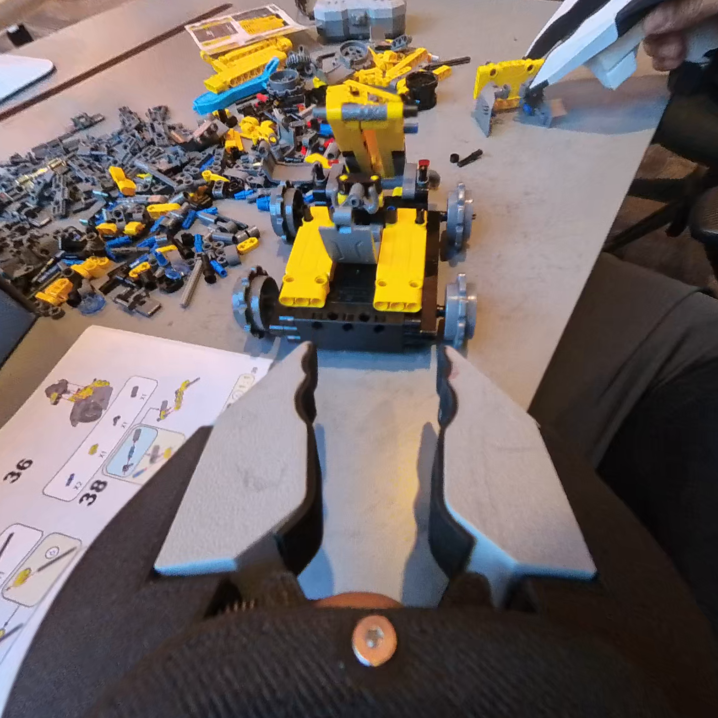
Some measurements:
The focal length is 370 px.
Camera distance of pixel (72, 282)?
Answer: It's about 26.5 cm away.
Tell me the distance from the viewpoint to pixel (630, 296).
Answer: I'd estimate 32.1 cm.
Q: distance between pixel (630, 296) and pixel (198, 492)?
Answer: Roughly 37.9 cm.
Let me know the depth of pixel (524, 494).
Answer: That's 7.1 cm.
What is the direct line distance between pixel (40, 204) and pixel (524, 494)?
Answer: 41.8 cm
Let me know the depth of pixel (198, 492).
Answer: About 7.5 cm.
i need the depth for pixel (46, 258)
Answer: Somewhere near 28.0 cm.
